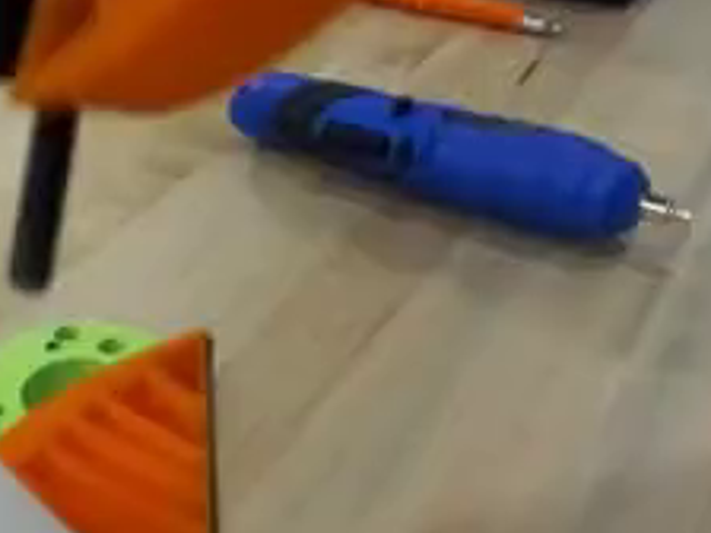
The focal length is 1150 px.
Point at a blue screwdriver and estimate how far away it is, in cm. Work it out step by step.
Position in the image: (518, 172)
Edge pixels: (449, 203), (472, 111)
Span in pixels = √((472 - 449)² + (203 - 111)²) = 95 px
Physical span ≈ 4.4 cm
Distance from the camera = focal length × physical span / span in pixels = 1150 × 4.4 / 95 = 53.3 cm
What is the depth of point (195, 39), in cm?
9.7
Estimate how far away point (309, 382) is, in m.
0.45
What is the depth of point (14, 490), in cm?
14.8
